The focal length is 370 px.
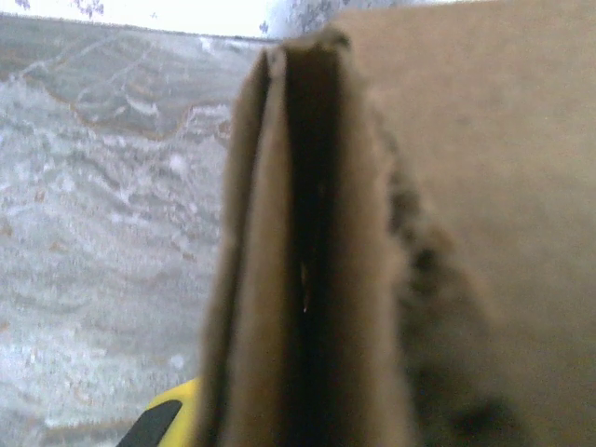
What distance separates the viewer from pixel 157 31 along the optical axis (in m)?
0.390

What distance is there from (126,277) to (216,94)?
204 mm

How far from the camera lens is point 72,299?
26.8 cm

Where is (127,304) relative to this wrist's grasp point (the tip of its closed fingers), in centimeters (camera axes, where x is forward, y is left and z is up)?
(18.4, 13.5, -2.7)

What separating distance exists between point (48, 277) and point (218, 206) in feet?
0.459

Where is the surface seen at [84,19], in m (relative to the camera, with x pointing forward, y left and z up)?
(0.365, 0.221, 0.207)

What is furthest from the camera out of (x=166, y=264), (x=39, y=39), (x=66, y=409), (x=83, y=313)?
(x=39, y=39)

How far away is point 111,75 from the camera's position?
35.2cm

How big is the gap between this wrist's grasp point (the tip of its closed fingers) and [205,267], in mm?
227

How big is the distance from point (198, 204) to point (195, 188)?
0.016m

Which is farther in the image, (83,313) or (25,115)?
(25,115)

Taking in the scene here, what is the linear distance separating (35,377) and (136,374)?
0.206 ft

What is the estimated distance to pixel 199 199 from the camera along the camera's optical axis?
326 mm

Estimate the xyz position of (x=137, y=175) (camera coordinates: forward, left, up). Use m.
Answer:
(0.319, 0.145, 0.043)

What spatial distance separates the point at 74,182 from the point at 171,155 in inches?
3.26

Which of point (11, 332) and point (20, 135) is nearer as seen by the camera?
point (11, 332)

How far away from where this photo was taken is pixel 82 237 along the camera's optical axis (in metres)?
0.287

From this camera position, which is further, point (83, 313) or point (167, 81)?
point (167, 81)

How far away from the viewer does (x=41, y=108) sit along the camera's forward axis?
0.319 metres

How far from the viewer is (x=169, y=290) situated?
0.289 metres

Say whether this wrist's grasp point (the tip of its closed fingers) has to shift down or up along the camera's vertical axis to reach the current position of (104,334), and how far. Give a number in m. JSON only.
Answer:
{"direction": "down", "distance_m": 0.046}

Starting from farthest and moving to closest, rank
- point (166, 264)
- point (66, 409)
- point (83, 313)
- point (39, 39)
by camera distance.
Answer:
1. point (39, 39)
2. point (166, 264)
3. point (83, 313)
4. point (66, 409)

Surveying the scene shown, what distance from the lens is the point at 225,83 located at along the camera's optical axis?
387mm

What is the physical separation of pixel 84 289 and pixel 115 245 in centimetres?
4.0

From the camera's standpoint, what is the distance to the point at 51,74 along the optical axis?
1.099 feet

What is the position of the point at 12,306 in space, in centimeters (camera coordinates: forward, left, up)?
(25.6, 20.5, -5.9)
